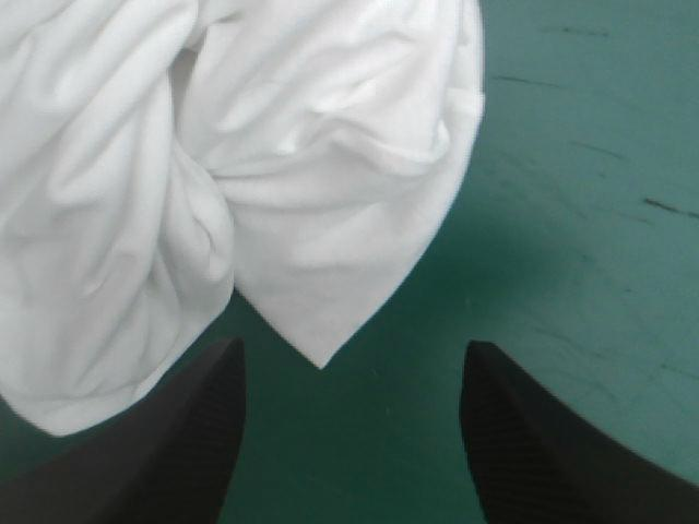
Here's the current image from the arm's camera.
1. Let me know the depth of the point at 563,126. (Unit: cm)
14 cm
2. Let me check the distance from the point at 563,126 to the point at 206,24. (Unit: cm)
10 cm
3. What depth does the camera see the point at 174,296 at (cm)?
15 cm
